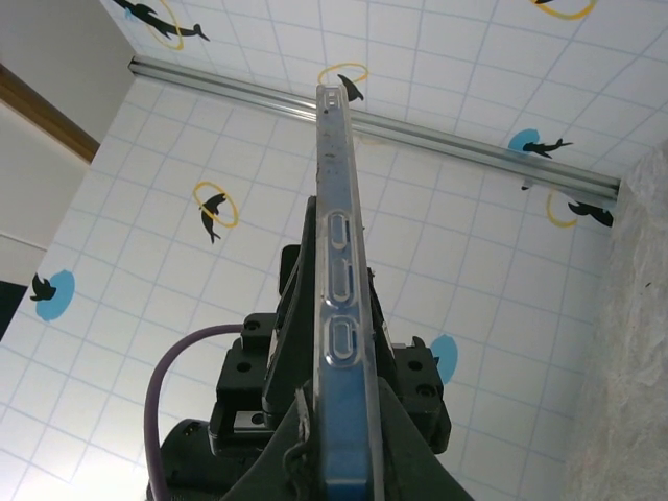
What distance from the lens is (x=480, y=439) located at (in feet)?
2.094

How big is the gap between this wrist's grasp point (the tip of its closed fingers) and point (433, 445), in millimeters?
100

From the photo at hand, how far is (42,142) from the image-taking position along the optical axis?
71.07 inches

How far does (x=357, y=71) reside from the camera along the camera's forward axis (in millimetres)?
666

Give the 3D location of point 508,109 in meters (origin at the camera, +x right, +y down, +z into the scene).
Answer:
(0.267, -0.222, 0.634)

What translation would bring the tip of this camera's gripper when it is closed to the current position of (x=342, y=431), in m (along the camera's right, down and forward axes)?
(-0.001, -0.005, -0.029)

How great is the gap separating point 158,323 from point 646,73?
80.6cm

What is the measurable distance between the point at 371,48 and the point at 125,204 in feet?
1.739

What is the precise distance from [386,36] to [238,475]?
56.9 centimetres

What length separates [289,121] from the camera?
80.3cm

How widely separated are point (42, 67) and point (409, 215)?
1771mm

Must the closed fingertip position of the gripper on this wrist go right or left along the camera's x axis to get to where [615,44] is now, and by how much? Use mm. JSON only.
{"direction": "right", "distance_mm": 323}

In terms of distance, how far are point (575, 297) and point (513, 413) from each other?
22.2cm

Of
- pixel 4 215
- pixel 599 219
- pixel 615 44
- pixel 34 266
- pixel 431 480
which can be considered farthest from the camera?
pixel 34 266

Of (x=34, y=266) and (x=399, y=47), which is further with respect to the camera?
(x=34, y=266)

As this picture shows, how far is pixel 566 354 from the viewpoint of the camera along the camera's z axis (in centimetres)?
66.3

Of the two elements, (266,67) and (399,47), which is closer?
(399,47)

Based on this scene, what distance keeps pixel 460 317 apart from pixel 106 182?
709 millimetres

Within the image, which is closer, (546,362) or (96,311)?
(546,362)

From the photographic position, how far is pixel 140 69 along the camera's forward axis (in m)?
0.823

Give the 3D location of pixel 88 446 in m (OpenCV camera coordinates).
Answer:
(-0.416, 0.325, 0.672)

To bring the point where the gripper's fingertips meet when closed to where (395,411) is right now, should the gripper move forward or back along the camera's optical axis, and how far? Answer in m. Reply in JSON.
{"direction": "back", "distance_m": 0.021}

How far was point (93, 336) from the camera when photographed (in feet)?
2.353

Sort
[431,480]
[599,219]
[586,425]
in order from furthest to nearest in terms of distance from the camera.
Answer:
[599,219], [586,425], [431,480]

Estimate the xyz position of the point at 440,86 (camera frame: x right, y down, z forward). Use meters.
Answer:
(0.161, -0.258, 0.637)

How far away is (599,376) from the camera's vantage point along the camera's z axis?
21.64 inches

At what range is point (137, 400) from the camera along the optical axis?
685mm
